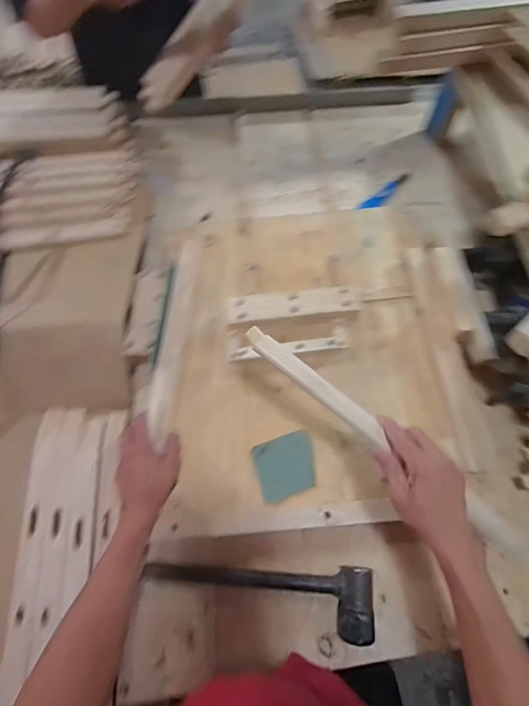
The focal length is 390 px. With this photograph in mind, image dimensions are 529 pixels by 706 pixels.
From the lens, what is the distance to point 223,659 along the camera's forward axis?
601 mm

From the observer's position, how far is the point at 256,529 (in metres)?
0.638

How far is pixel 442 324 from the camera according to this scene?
0.693m

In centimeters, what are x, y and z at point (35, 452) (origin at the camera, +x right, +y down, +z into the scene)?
(-36.5, 15.3, 68.9)

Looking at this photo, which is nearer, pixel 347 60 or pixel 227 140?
pixel 227 140

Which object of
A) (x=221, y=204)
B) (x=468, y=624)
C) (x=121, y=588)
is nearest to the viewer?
(x=468, y=624)

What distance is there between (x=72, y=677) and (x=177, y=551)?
0.194 metres

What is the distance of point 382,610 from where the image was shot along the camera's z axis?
1.948 ft

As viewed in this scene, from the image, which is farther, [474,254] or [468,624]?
[474,254]

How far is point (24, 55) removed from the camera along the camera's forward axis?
5.546ft

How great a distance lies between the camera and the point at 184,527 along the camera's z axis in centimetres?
63.3

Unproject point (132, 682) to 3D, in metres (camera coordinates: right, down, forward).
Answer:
(-0.168, 0.424, 0.587)

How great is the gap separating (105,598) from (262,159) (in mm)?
919

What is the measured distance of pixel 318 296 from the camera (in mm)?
723

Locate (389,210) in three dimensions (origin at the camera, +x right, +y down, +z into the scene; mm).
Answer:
(294, -334, 852)

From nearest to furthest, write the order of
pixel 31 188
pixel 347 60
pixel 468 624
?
pixel 468 624 < pixel 31 188 < pixel 347 60

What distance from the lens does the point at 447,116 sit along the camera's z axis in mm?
879

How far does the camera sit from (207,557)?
0.624 m

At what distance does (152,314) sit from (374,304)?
1.389ft

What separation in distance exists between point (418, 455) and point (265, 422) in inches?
11.86

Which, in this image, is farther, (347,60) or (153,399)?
(347,60)

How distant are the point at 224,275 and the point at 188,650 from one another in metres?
0.594

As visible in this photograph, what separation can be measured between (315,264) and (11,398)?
0.619m
